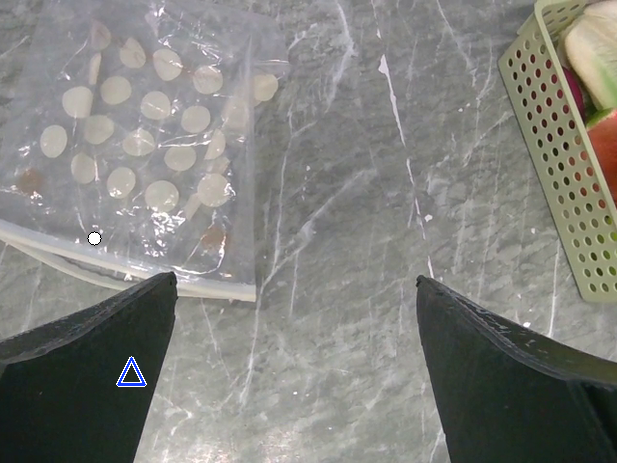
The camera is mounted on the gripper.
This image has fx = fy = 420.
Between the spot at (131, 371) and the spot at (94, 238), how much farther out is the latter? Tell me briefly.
Just about 26.4 centimetres.
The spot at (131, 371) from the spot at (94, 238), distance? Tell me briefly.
Best guess: 30.3 centimetres.
